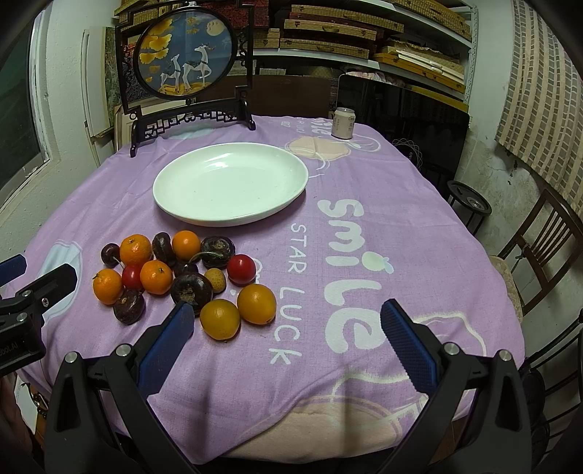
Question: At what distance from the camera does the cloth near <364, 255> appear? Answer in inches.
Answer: approximately 10.6 inches

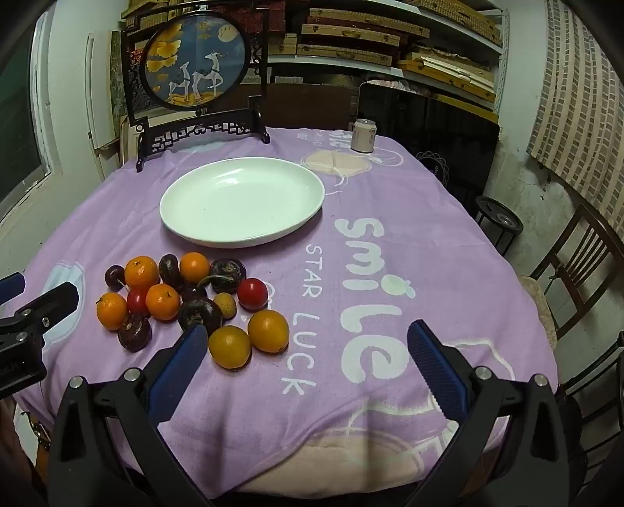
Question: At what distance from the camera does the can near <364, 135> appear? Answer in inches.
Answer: approximately 22.7 inches

